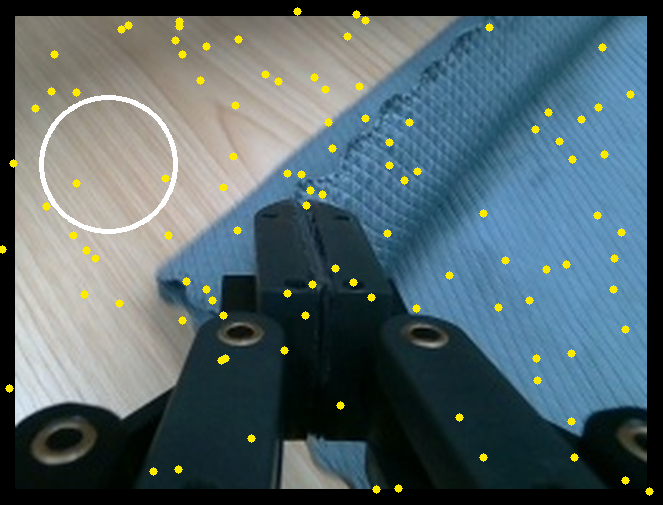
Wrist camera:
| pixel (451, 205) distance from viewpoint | 14.4 centimetres |
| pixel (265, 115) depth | 17.2 centimetres |
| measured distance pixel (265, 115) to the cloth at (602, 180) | 10.0 centimetres |
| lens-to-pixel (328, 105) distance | 17.7 centimetres |
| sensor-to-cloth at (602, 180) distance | 16.4 centimetres |
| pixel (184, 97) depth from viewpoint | 17.3 centimetres |
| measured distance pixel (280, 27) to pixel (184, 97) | 5.0 centimetres |
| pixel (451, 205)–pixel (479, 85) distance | 3.3 centimetres |
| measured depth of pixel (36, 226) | 14.1 centimetres |
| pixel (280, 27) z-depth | 19.7 centimetres |
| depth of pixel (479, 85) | 14.7 centimetres |
